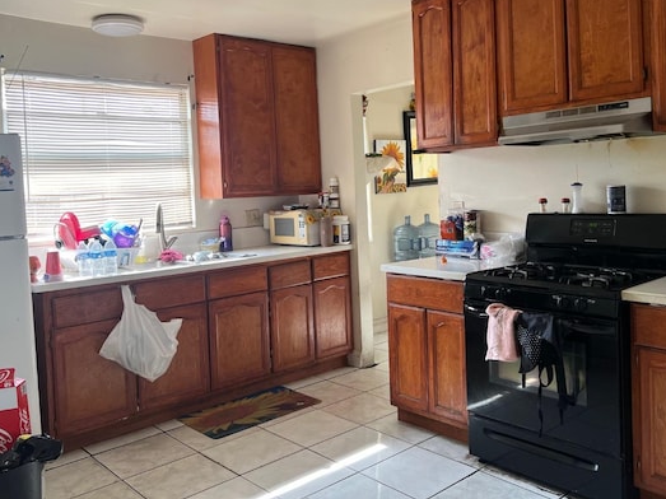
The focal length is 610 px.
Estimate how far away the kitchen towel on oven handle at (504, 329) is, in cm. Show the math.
Opposite edges: (503, 304), (501, 362)
Physical size ≈ 24.5 cm
Size in the image = √((503 − 501)² + (362 − 304)²) = 58 px
Depth = focal length × physical size / size in the image = 610 × 24.5 / 58 = 257.7 cm
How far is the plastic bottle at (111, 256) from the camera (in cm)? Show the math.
Opposite edges: (108, 238), (112, 273)
Physical size ≈ 20.0 cm
Size in the image = √((112 − 108)² + (273 − 238)²) = 35 px
Depth = focal length × physical size / size in the image = 610 × 20.0 / 35 = 348.6 cm
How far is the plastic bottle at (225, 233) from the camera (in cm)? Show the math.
Opposite edges: (225, 215), (226, 252)
Physical size ≈ 25.7 cm
Size in the image = √((226 − 225)² + (252 − 215)²) = 37 px
Depth = focal length × physical size / size in the image = 610 × 25.7 / 37 = 423.7 cm
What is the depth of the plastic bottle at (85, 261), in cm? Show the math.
Opposite edges: (84, 245), (85, 276)
Physical size ≈ 17.3 cm
Size in the image = √((85 − 84)² + (276 − 245)²) = 31 px
Depth = focal length × physical size / size in the image = 610 × 17.3 / 31 = 340.4 cm
